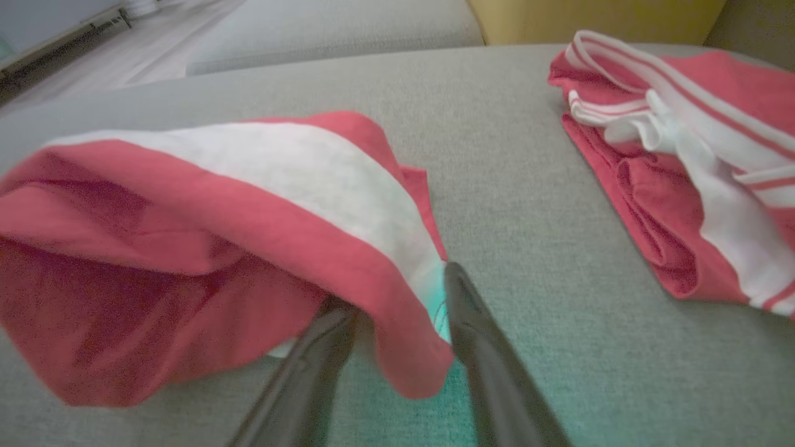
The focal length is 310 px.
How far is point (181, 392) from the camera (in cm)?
13.2
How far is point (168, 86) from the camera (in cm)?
34.6
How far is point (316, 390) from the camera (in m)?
0.069
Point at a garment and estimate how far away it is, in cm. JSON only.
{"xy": [186, 233], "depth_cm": 10.4}
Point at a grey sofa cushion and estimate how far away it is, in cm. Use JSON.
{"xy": [661, 371], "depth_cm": 11.9}
